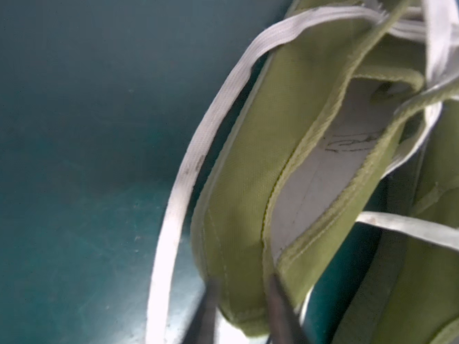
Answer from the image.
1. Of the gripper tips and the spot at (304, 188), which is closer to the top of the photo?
the spot at (304, 188)
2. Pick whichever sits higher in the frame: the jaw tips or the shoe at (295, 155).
the shoe at (295, 155)
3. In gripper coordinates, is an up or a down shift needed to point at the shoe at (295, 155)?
up
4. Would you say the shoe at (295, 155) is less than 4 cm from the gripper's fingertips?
no
